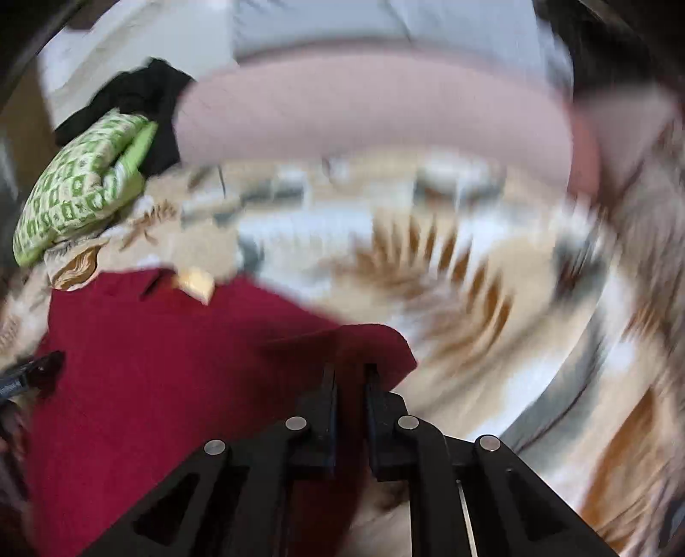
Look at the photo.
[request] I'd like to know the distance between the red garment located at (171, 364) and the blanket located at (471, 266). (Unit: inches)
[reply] It's about 9.9 in.
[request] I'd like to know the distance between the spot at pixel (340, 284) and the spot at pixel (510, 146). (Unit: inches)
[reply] It's about 11.4 in.
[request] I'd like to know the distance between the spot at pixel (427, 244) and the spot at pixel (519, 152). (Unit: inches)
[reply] It's about 8.4 in.
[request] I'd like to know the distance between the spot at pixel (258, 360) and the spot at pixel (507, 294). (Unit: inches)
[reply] It's about 7.7 in.
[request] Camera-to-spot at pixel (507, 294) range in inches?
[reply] The spot at pixel (507, 294) sits about 7.5 in away.
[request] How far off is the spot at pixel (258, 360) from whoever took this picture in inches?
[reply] That's 6.0 in.
